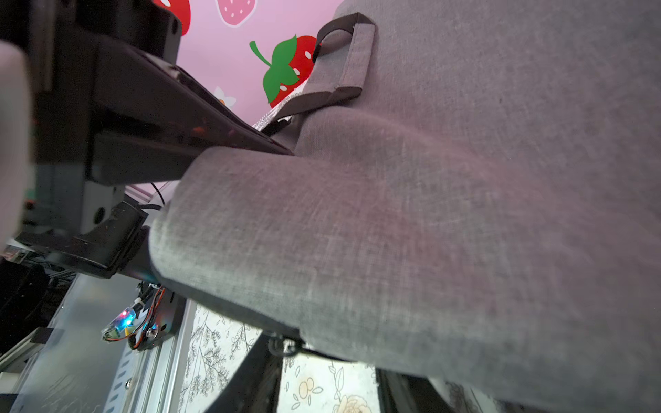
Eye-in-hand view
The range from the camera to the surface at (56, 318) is 57 cm.
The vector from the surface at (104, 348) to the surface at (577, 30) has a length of 58 cm.
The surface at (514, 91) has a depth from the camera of 9 cm.
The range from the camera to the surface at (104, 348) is 35 cm.
